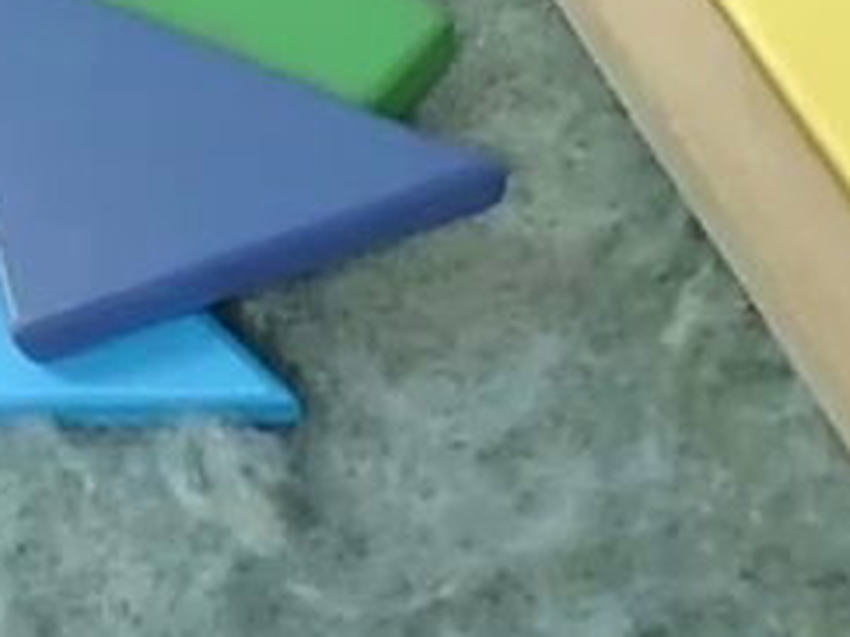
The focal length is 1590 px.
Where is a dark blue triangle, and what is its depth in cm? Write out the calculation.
Location: (159, 169)
Edge pixels: (86, 348), (208, 47)
Size in pixels = √((208 - 86)² + (348 - 47)²) = 325 px
Real size ≈ 2.9 cm
Depth = focal length · real size / size in pixels = 1590 · 2.9 / 325 = 14.2 cm
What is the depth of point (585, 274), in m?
0.152
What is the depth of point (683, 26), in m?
0.152
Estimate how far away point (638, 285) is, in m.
0.151
